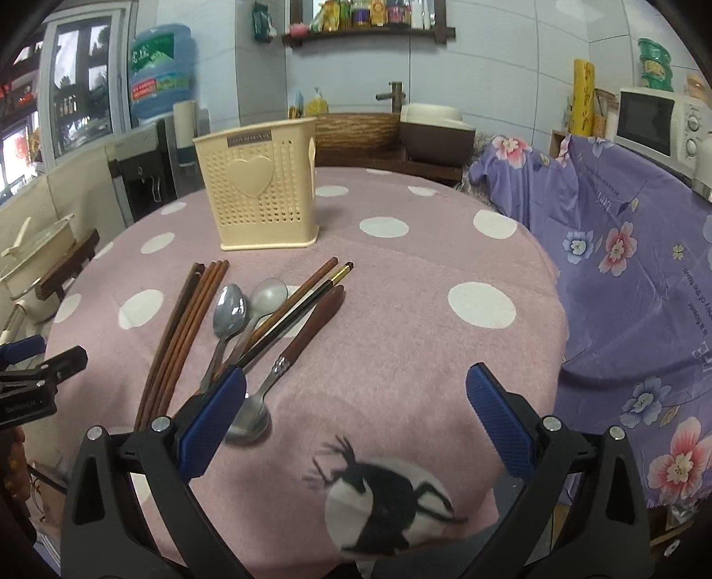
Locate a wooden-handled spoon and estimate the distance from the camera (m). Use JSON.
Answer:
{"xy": [289, 356], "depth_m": 0.200}

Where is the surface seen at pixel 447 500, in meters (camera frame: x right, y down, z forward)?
(0.052, 0.119, 0.113)

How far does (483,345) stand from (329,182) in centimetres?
48.9

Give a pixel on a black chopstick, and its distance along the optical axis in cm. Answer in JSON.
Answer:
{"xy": [307, 307], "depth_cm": 24.4}

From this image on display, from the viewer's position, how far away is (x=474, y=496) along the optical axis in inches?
4.42

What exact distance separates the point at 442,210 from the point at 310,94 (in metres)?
1.083

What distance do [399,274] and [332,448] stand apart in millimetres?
193

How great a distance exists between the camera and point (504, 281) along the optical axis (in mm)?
276

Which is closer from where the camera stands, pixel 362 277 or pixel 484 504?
pixel 484 504

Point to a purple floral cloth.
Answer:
(632, 276)

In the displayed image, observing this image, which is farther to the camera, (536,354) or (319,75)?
(319,75)

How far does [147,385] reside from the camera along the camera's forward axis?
167 mm

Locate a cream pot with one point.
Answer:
(31,258)

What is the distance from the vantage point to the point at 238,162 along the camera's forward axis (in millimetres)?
268

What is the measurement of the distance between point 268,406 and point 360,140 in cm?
85.7

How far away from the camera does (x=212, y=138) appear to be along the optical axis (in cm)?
24.6

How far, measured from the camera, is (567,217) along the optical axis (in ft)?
2.242

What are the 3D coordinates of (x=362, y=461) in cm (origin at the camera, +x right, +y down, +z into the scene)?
(0.5, 10.1, 13.7)

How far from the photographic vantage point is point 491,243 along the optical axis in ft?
1.138

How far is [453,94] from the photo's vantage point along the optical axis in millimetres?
931

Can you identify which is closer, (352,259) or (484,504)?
(484,504)
